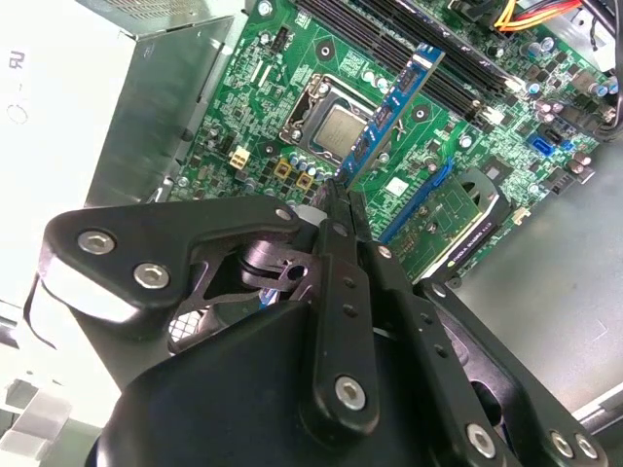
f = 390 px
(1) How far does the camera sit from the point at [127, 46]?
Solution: about 11.1 centimeters
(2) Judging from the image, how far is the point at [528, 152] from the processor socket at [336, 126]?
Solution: about 13.7 centimeters
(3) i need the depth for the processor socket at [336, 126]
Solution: about 25.9 centimeters
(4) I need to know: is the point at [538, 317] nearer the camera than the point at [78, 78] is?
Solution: nope
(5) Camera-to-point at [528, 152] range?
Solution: about 26.9 centimeters
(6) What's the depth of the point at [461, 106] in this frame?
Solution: about 25.1 centimeters
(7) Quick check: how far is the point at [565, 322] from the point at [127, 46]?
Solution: about 26.4 centimeters
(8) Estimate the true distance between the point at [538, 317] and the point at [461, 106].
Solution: about 14.7 centimeters
